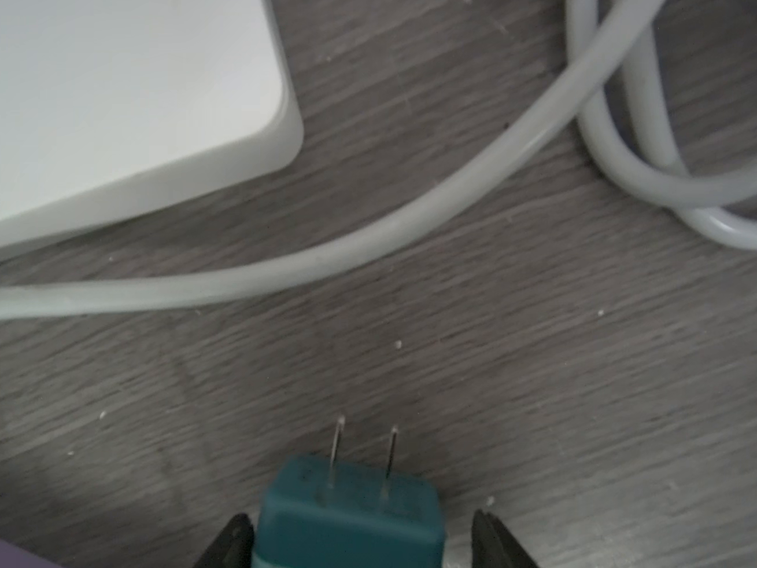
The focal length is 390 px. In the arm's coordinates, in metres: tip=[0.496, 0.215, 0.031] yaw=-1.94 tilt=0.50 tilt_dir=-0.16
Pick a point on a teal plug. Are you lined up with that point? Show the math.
Teal plug: pixel (351, 537)
Going straight down, the gripper lands at: (372, 532)
Error right in the image ≈ -0.002 m
Error up in the image ≈ 0.008 m
Image right, in the arm's axes = (cos(yaw), sin(yaw)) = (cos(-1.94), sin(-1.94)) = (-0.361, -0.933)
Image up, in the arm's axes = (-sin(yaw), cos(yaw)) = (0.933, -0.361)
Move = error right · image right + error up · image up = -0.002 · (-0.361, -0.933) + 0.008 · (0.933, -0.361) = (0.008, -0.001) m
New position = tip + move = (0.496, 0.215) + (0.008, -0.001) = (0.504, 0.214) m
Distance to move = √(0.008² + (-0.001)²) = 0.008 m
Lined up (within 0.02 m)? 0.008 < 0.02, so yes
